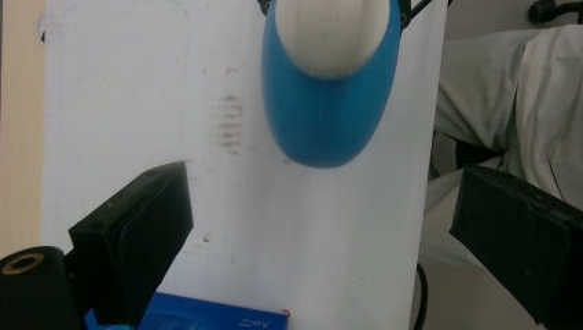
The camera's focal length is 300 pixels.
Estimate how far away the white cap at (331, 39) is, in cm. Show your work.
Real size ≈ 3.0 cm
Edges: (279, 39), (381, 39)
Apparent size = 381 − 279 = 102 px
Distance from the camera = focal length × real size / apparent size = 300 × 3.0 / 102 = 8.8 cm
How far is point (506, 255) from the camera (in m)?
0.073
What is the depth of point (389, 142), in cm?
34.2
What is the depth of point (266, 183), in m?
0.364
